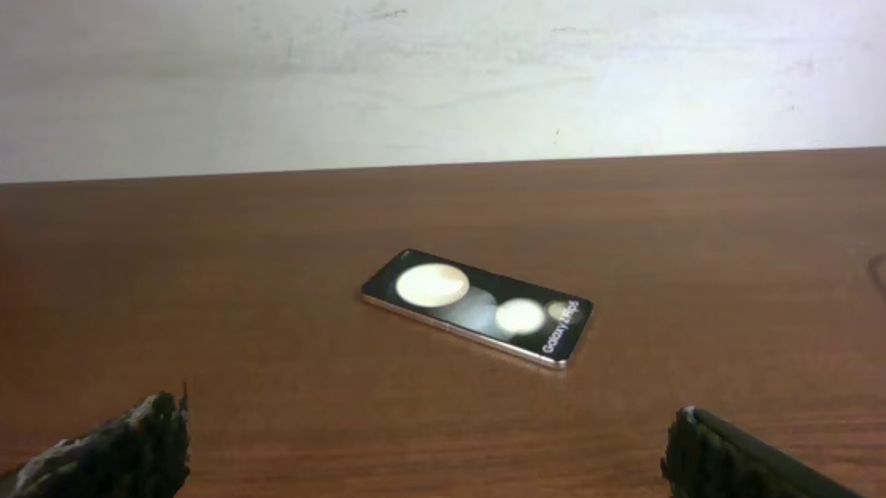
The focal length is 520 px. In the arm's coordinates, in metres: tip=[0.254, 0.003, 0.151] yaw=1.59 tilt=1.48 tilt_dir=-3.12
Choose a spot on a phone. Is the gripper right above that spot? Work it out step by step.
Phone: at (525, 319)
Going straight down, the gripper lands: below the picture
Error right in the picture ≈ 0.054 m
Error up in the picture ≈ 0.221 m
Picture right, in the arm's axes = (cos(yaw), sin(yaw)) = (cos(1.59), sin(1.59)) = (-0.019, 1.000)
Picture up, in the arm's axes = (-sin(yaw), cos(yaw)) = (-1.000, -0.019)
Move = error right × picture right + error up × picture up = 0.054 × (-0.019, 1.000) + 0.221 × (-1.000, -0.019) = (-0.222, 0.050) m
Target = tip + move = (0.254, 0.003) + (-0.222, 0.050) = (0.032, 0.053) m
Distance to move = √((-0.222)² + 0.050²) = 0.228 m
Lined up (within 0.02 m)? 0.228 ≥ 0.02, so no
